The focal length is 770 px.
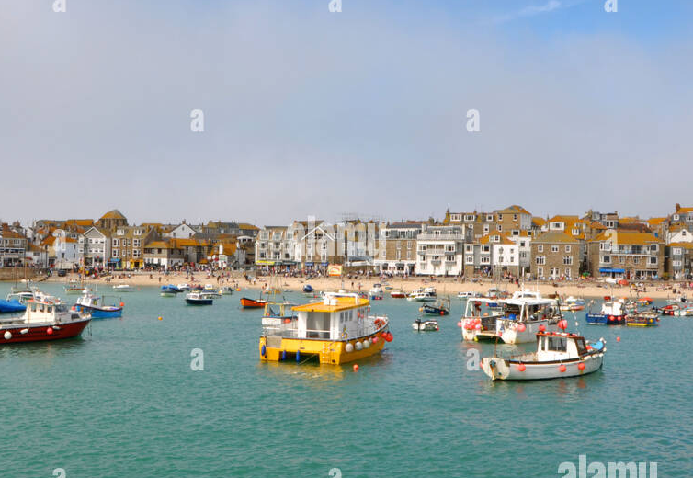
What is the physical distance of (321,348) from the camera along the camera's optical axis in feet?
149

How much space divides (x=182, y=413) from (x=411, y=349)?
26.1 metres

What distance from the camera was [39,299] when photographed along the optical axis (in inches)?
2498

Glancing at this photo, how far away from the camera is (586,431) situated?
30196 millimetres

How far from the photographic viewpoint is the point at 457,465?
24.8 m

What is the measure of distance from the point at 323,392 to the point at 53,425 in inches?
510

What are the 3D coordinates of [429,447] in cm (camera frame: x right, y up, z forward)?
(297, -745, 2718)

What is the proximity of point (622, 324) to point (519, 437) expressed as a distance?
2107 inches

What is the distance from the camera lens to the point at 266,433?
28.9 m

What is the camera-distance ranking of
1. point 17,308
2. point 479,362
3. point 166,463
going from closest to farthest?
point 166,463, point 479,362, point 17,308

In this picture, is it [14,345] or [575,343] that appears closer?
[575,343]

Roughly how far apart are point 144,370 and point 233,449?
19797 millimetres

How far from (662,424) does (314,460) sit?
1560 cm

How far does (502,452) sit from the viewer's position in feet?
87.1

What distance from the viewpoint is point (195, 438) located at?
28.0 meters

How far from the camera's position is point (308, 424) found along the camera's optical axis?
3065cm

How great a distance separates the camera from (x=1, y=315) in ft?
236

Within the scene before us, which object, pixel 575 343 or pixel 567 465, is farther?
pixel 575 343

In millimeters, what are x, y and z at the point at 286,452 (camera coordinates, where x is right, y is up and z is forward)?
(-2083, -7388, 26189)

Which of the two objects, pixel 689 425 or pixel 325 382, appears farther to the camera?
pixel 325 382

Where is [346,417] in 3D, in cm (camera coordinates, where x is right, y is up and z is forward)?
(-2, -750, 3186)

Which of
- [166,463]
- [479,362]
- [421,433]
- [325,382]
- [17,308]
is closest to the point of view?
[166,463]

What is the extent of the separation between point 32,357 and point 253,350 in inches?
567
